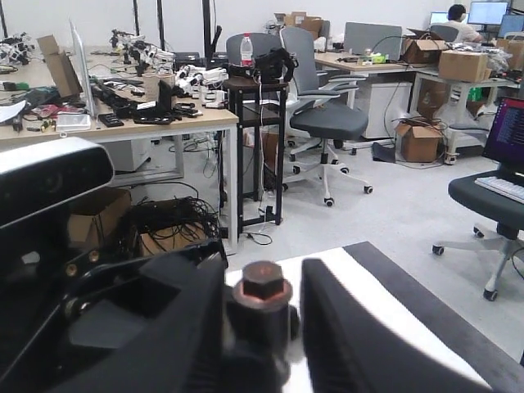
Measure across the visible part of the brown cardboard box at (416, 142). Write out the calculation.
Actual size ≈ 28.6 cm
Edges: (414, 161), (419, 126)
Size in pixels = sqrt((419 - 414)^2 + (161 - 126)^2) = 35 px
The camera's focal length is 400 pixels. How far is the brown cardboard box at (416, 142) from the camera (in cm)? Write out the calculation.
Depth = focal length * actual size / size in pixels = 400 * 28.6 / 35 = 326.9 cm
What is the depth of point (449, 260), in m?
2.03
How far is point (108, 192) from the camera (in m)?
2.14
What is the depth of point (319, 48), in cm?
409.3
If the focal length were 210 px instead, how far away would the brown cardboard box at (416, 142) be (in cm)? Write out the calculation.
Depth = focal length * actual size / size in pixels = 210 * 28.6 / 35 = 171.6 cm
